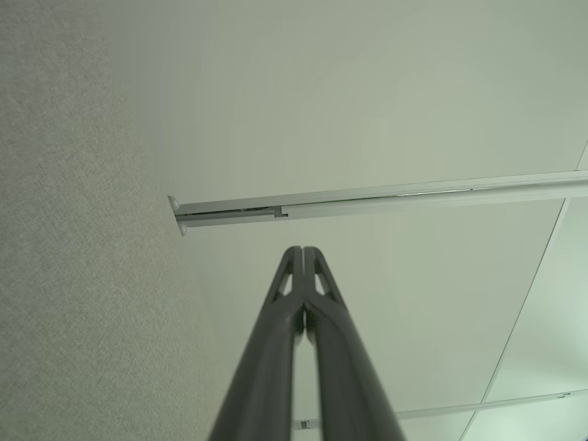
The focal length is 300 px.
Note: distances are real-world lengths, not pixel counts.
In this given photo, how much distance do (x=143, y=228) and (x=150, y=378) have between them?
147 mm

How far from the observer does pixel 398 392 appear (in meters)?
1.155

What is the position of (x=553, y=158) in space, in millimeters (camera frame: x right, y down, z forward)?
(657, -159, 716)

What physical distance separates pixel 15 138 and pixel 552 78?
904mm

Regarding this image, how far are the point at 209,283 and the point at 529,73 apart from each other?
944 mm

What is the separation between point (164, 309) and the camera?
13.06 inches

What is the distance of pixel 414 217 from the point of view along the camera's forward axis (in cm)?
79.2

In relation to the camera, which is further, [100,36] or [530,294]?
[530,294]

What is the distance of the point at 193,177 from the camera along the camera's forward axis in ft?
2.377

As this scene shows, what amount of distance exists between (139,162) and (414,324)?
96.4cm

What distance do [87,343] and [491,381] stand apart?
148.3cm

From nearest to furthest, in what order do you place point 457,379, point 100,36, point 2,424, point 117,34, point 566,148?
point 2,424, point 100,36, point 117,34, point 566,148, point 457,379

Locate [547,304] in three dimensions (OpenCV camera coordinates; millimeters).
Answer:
(881, 293, 966)

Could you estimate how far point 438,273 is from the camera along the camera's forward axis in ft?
2.900

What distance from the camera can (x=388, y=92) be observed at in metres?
0.643

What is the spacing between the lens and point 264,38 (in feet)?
1.947

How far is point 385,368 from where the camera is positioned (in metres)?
1.079

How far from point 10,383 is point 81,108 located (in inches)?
7.78

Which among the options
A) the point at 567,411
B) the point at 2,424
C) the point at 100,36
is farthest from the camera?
the point at 567,411

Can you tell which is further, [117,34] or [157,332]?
[117,34]

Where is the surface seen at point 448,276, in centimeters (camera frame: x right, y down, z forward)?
(47.6, 17.2, 89.0)

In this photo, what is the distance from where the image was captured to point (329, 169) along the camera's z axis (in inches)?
28.52

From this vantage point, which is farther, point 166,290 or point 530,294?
point 530,294
